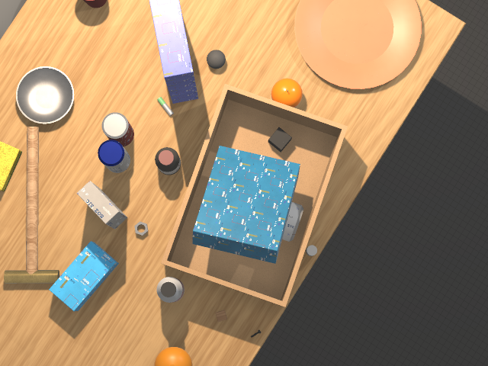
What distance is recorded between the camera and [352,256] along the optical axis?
3.284 meters

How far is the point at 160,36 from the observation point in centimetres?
215.6

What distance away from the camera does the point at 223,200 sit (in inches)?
89.58

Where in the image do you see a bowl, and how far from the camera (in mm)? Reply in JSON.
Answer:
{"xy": [45, 94], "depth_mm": 2436}

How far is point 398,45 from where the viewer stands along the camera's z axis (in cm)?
244.5

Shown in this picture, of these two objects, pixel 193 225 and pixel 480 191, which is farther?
pixel 480 191

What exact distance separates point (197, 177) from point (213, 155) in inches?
3.86

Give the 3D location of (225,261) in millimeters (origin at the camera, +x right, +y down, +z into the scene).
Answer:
(-39, 163, 2405)

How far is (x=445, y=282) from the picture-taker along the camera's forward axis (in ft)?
10.756

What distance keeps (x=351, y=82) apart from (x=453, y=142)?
38.07 inches

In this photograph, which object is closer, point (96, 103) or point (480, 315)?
point (96, 103)

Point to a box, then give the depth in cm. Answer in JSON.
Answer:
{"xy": [246, 204], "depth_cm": 227.3}

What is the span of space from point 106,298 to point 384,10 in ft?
2.758

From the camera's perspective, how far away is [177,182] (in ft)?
7.951

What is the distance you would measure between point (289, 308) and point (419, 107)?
2.249ft

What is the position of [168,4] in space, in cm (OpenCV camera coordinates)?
(-14.1, -33.3, 216.2)

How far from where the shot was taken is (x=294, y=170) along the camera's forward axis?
7.613 ft

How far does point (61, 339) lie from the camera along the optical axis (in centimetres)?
239.1

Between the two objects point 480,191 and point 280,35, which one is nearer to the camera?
point 280,35
